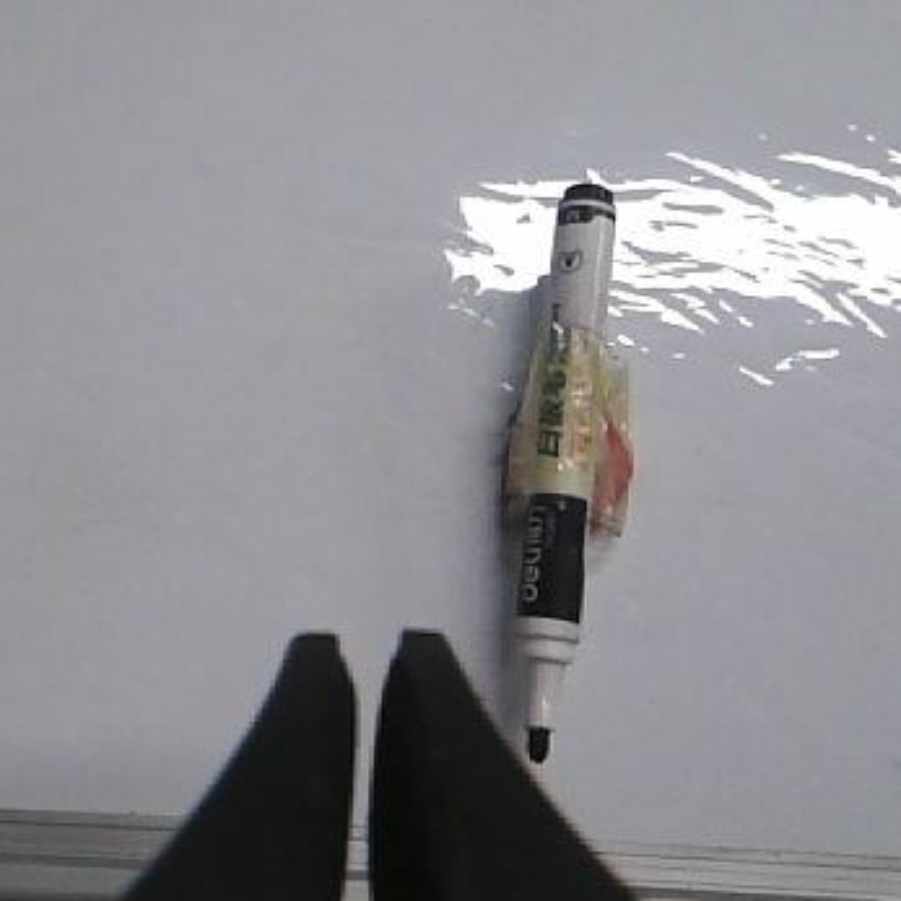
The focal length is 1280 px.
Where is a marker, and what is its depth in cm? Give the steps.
Position in the image: (567, 372)
Edges: (544, 759), (574, 186)
Size in pixels = sqrt((574 - 544)^2 + (759 - 186)^2) = 574 px
Physical size: about 13.5 cm
Depth = focal length * physical size / size in pixels = 1280 * 13.5 / 574 = 30.1 cm
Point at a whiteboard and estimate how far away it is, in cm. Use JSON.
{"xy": [48, 177], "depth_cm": 34.3}
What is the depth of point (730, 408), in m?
0.326
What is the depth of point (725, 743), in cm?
29.6
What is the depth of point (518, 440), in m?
0.302
